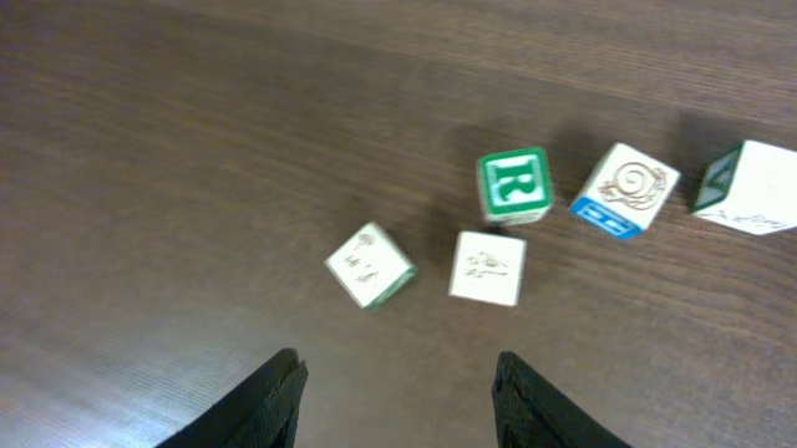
If you stood in front of the camera looking at it, would the blue-marked cube @ (625, 188) be on your right? no
If I want a cropped picture showing the blue-marked cube @ (625, 188) without the tilted cube @ (371, 264), should I cut from the left or right side? left
On which side of the plain pale cube @ (490, 269), right or left as the camera sees it, should a brace go so it doesn't tip when the gripper pushes it sideways? right
